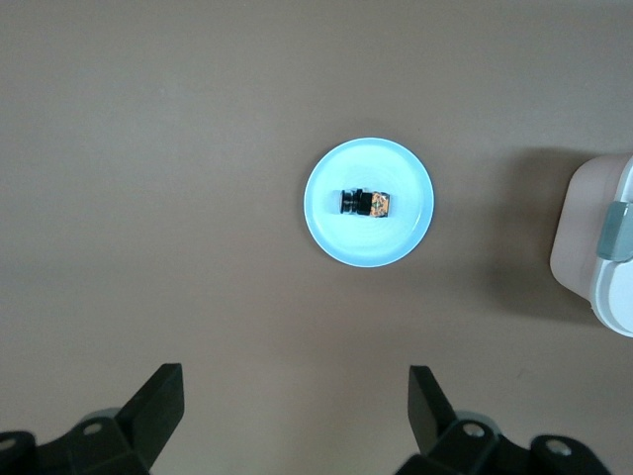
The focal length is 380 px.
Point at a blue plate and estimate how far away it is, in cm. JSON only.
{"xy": [368, 163], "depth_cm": 55.4}
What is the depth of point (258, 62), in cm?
53.5
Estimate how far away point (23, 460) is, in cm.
9.5
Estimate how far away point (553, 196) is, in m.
0.565
